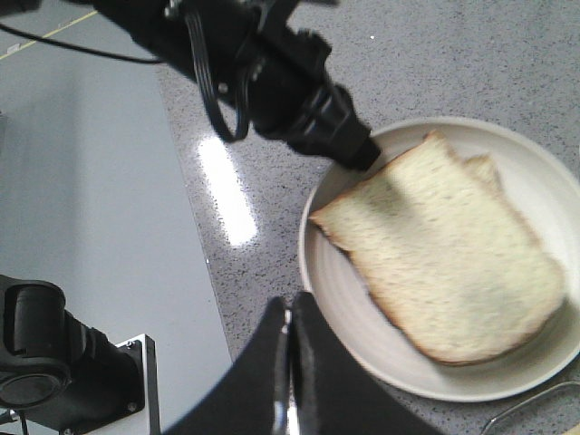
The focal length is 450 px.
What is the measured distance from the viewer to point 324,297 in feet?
1.155

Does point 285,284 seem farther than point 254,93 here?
Yes

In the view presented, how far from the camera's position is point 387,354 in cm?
31.0

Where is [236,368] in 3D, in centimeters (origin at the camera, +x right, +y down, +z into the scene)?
(-0.9, 2.8, 7.9)

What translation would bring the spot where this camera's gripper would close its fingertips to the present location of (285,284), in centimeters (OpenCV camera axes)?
(-0.4, 3.2, 25.6)

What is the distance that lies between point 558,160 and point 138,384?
441 millimetres

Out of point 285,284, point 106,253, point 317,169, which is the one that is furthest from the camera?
point 106,253

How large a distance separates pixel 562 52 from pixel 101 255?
1623 millimetres

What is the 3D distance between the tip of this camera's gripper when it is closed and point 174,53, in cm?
19.6

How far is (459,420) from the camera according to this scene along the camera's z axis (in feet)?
0.904

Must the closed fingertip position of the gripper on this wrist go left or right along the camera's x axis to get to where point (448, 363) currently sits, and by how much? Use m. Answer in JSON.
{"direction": "right", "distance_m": 0.100}

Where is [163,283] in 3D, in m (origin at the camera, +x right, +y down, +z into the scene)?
(-0.420, 0.258, 1.519)

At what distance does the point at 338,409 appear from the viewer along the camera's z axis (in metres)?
0.065

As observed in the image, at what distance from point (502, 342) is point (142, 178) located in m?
1.826

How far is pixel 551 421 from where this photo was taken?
0.844ft

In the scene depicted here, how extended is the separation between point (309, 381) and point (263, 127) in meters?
0.238

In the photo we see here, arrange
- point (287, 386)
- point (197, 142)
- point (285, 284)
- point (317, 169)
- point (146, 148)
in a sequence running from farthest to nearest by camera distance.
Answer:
1. point (146, 148)
2. point (197, 142)
3. point (317, 169)
4. point (285, 284)
5. point (287, 386)

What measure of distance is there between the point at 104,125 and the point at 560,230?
2.337 metres

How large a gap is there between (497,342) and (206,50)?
9.74 inches

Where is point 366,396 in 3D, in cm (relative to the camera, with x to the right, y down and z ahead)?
(1.2, 2.9, 6.9)

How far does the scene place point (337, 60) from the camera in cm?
55.9

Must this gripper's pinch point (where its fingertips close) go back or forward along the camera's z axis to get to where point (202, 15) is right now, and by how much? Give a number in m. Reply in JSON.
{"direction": "forward", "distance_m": 0.129}

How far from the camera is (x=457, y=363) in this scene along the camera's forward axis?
11.18 inches

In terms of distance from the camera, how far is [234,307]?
37.4 cm

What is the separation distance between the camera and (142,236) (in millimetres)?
1701
